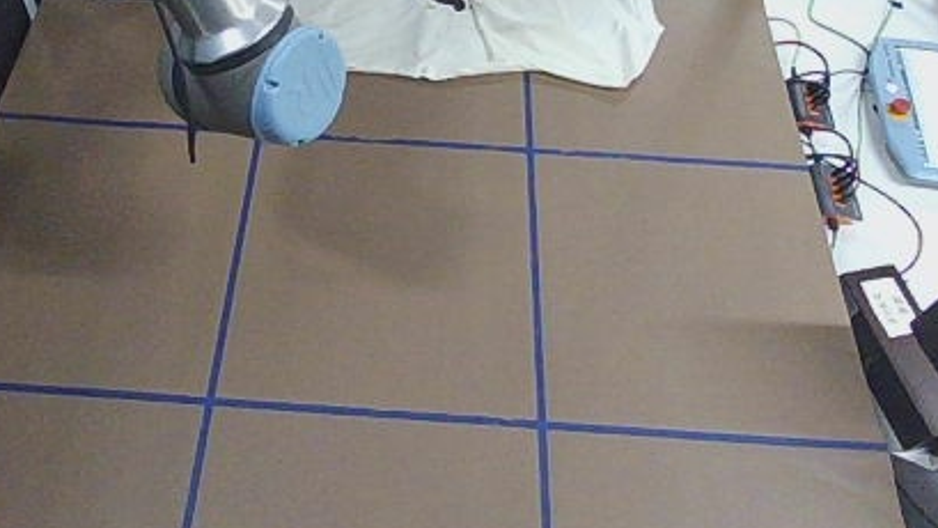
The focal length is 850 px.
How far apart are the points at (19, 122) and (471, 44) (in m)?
0.71
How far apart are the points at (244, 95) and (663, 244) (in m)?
0.65
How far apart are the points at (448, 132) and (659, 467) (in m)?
0.53
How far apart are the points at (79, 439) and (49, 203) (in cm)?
34.5
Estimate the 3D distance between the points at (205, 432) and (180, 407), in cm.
4.5
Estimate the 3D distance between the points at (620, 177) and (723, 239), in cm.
16.0
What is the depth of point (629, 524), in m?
0.94
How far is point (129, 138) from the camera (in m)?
1.25
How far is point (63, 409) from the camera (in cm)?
101.4
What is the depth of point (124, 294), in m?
1.10
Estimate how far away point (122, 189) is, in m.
1.20
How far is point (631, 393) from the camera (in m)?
1.03
